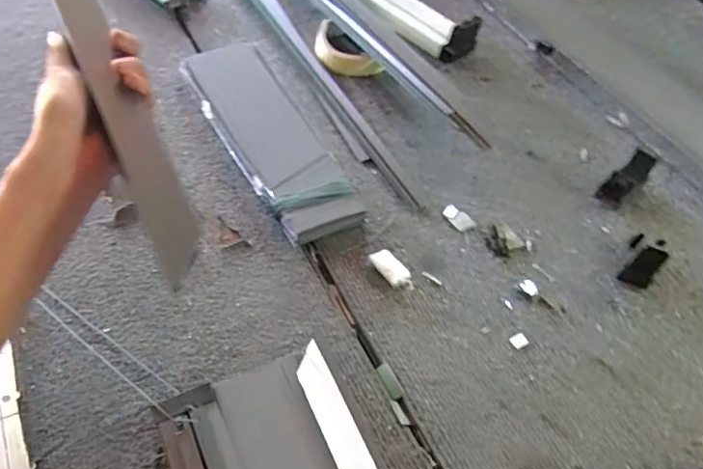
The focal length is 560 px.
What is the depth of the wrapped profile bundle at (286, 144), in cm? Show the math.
Edge pixels: (209, 50), (335, 233)
Actual size ≈ 22.1 cm
Size in the image = √((335 − 209)² + (233 − 50)²) = 222 px
Distance = focal length × actual size ÷ size in the image = 560 × 22.1 ÷ 222 = 55.7 cm
